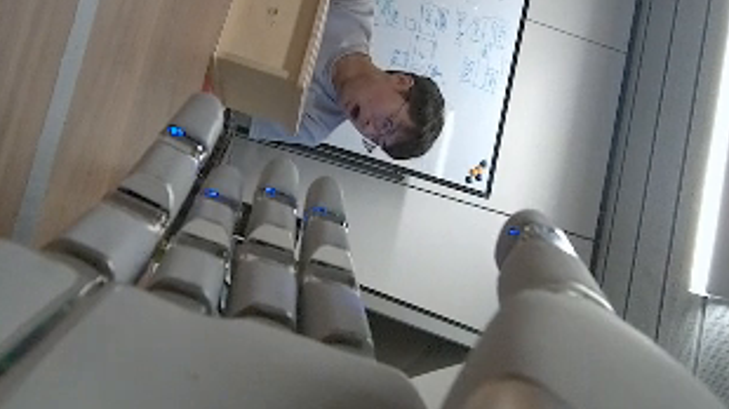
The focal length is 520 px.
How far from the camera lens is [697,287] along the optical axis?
66.05 inches

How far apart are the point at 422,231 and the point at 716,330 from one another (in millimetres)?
1103

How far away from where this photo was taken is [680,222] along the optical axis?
6.356ft

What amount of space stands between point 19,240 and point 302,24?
43.0 cm

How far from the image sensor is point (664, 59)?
220.9 centimetres

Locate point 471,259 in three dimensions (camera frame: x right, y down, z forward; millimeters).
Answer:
(474, 225, 2299)

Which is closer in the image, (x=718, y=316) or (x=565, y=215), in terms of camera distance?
(x=718, y=316)

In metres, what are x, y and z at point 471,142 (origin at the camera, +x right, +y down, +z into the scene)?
(0.426, -0.229, 2.061)

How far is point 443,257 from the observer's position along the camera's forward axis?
2.287 m

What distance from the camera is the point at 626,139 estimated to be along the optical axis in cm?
233.2

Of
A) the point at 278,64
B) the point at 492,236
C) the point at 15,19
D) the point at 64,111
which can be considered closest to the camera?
the point at 15,19

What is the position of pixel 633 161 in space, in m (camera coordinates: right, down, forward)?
(1.173, -0.176, 2.256)

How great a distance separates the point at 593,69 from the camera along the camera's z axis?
2.411m

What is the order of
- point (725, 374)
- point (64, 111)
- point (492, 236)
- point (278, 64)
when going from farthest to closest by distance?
point (492, 236) → point (725, 374) → point (278, 64) → point (64, 111)

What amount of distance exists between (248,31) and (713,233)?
1.664m

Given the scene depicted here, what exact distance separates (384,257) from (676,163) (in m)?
1.208

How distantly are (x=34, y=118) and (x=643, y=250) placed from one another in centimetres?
226.0

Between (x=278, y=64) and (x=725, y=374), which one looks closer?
(x=278, y=64)

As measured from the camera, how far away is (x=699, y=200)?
187.1 centimetres

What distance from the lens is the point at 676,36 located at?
2178 millimetres

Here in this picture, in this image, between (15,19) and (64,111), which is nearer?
(15,19)

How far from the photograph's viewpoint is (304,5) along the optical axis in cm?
60.7

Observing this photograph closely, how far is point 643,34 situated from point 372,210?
1469 mm
